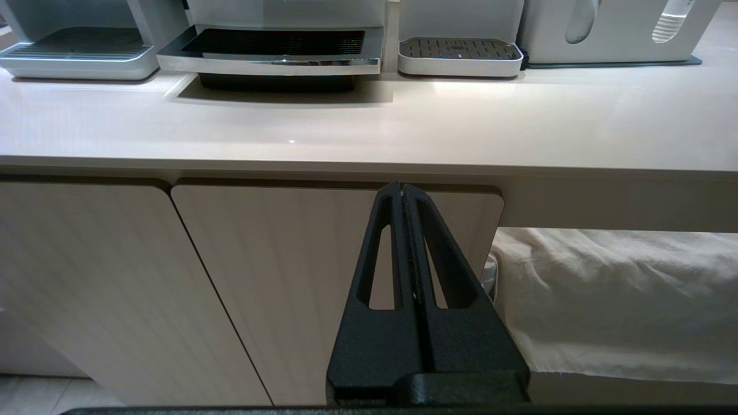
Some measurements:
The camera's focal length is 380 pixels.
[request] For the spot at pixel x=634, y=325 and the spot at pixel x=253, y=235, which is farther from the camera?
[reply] The spot at pixel x=634, y=325.
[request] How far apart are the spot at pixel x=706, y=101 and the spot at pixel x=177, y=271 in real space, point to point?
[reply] About 0.801 m.
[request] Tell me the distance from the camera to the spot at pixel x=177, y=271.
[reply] About 0.569 m.
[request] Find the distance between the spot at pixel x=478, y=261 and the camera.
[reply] About 0.522 m.
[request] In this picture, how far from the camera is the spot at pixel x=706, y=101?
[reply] About 0.528 m.
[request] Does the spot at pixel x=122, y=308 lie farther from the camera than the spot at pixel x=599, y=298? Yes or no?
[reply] No.
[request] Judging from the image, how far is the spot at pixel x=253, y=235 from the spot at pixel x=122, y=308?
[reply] About 0.339 m.
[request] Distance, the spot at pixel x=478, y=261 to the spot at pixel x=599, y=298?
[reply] About 0.402 m.
